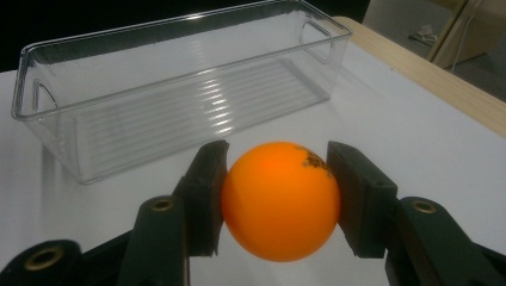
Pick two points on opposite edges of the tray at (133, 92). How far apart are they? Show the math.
Real size ≈ 24.8 cm
Opposite edges: (20, 120), (341, 61)
Apparent size = √((341 − 20)² + (120 − 61)²) = 326 px
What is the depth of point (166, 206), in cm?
6.5
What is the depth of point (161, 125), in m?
0.247
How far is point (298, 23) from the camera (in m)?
0.287
